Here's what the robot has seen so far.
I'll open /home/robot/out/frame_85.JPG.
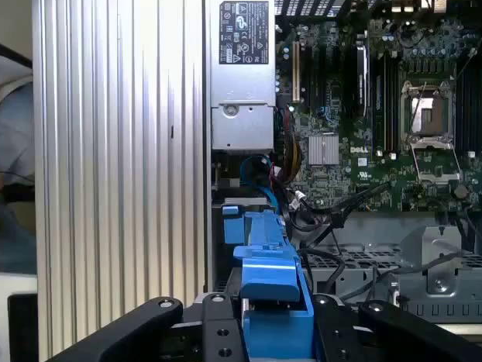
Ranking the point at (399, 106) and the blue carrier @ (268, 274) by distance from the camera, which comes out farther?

the point at (399, 106)

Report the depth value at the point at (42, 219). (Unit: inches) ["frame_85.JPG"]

18.9 inches

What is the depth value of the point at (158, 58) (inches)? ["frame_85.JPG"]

18.7 inches

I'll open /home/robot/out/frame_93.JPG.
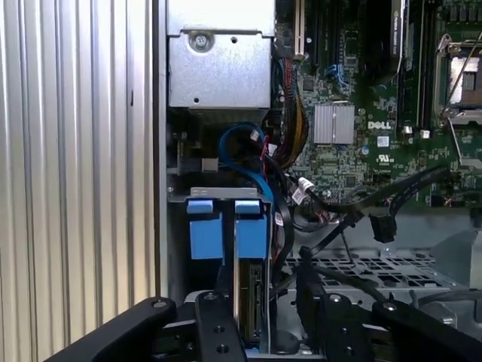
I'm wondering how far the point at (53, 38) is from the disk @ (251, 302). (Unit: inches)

14.0 inches

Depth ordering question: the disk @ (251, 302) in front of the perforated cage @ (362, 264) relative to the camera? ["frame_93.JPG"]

yes

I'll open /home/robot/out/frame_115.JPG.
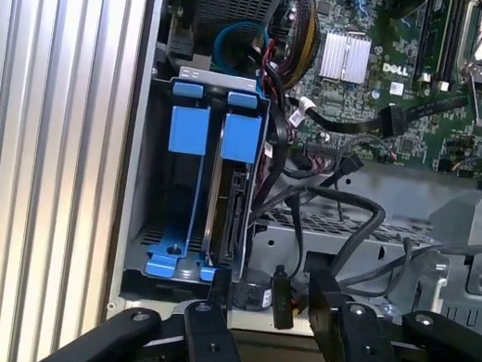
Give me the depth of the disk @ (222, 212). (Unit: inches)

8.7 inches

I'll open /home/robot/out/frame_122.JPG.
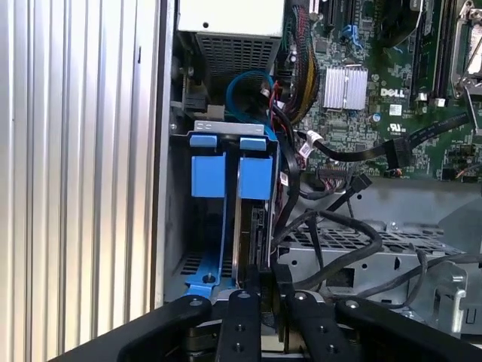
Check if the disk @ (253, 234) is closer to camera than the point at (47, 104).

yes

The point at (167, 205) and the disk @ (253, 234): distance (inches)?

2.4 inches

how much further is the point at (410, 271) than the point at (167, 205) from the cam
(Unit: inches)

1.5 inches

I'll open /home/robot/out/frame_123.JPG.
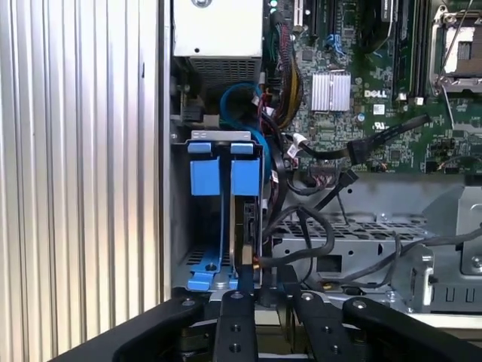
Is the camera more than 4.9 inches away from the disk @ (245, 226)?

yes

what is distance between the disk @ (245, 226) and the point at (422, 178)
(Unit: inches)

10.3 inches

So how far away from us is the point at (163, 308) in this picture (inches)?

4.2 inches

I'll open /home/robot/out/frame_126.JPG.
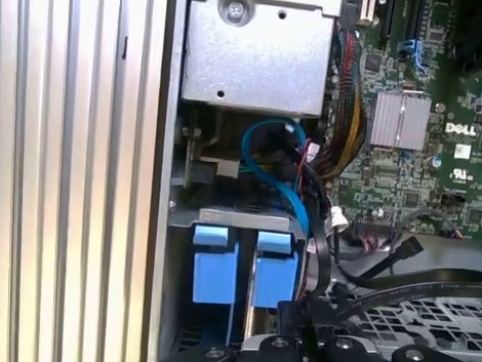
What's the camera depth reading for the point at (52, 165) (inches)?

13.9 inches

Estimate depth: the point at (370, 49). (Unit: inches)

12.3 inches

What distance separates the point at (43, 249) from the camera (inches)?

14.3 inches

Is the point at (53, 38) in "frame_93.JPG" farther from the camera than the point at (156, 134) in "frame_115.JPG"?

yes

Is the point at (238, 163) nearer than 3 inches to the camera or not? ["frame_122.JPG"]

no

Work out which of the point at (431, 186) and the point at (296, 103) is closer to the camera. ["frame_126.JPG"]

the point at (296, 103)

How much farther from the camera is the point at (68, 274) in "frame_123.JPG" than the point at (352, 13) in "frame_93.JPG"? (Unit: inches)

2.7 inches

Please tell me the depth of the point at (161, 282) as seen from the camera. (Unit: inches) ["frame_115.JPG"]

8.5 inches

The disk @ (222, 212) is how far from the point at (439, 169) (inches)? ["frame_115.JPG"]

10.2 inches

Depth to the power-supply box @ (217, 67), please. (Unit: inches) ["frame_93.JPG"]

7.1 inches

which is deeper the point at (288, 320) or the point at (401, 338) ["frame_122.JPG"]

the point at (288, 320)

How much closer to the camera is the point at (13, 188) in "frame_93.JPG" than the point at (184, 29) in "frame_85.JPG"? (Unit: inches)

5.2 inches

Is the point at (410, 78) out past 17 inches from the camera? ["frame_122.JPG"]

no

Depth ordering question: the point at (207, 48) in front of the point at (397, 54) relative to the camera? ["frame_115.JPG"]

yes

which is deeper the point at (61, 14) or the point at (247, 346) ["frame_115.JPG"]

the point at (61, 14)

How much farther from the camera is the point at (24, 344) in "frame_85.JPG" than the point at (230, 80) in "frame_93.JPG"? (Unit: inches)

17.7 inches

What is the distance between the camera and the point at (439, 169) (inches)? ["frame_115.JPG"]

14.4 inches

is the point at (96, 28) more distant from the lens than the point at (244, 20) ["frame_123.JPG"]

yes

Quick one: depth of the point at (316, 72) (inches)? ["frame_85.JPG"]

17.6 inches

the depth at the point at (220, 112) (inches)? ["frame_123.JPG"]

11.2 inches

